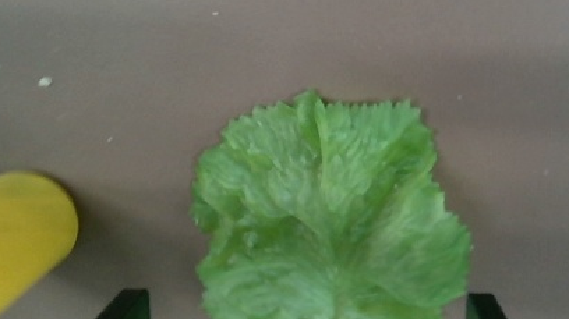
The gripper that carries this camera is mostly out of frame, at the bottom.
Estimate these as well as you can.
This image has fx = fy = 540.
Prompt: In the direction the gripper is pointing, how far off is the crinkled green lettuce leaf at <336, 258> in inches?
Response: 2.4

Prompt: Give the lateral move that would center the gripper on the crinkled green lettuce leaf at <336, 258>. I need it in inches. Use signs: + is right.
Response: +0.3

